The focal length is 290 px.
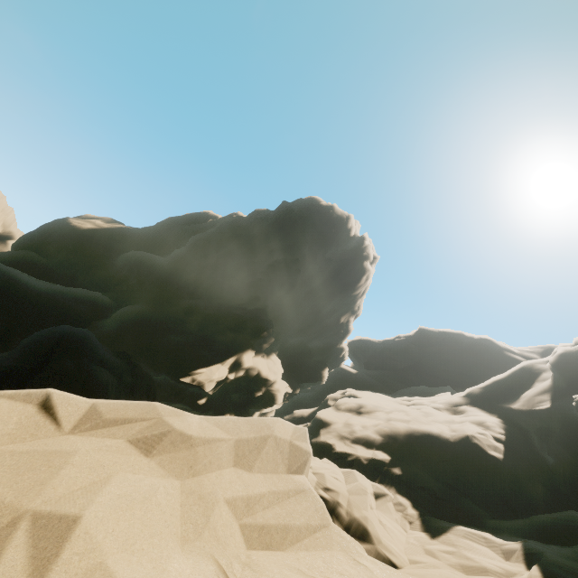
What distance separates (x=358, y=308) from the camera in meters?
39.4

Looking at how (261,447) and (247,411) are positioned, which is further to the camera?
(247,411)

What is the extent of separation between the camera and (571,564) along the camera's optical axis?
11.5 metres

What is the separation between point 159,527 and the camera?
1585mm

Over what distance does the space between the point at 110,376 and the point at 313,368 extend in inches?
985

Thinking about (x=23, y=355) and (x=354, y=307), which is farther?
(x=354, y=307)

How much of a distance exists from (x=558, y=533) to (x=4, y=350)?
3101 cm

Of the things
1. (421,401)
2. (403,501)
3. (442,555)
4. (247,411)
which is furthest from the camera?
(421,401)

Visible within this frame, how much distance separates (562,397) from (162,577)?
27232mm

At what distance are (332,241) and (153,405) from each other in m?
31.2

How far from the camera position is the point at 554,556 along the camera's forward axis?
38.9 feet

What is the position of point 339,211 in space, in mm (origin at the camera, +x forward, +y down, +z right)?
(32500, -8684, 5637)

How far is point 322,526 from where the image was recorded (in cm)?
222

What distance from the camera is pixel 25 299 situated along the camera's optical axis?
18844 millimetres

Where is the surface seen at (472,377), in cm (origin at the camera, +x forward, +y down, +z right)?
(4744, 1460, 3017)

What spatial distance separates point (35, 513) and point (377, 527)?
57.2ft

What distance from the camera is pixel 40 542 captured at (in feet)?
4.27

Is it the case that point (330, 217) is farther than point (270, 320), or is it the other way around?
point (330, 217)

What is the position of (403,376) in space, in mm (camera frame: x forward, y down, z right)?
(50000, 15078, 19766)

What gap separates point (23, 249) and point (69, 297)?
829 inches

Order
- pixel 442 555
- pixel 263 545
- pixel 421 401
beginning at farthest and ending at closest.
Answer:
1. pixel 421 401
2. pixel 442 555
3. pixel 263 545

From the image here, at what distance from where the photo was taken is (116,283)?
94.7ft

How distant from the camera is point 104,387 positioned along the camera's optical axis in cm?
1440
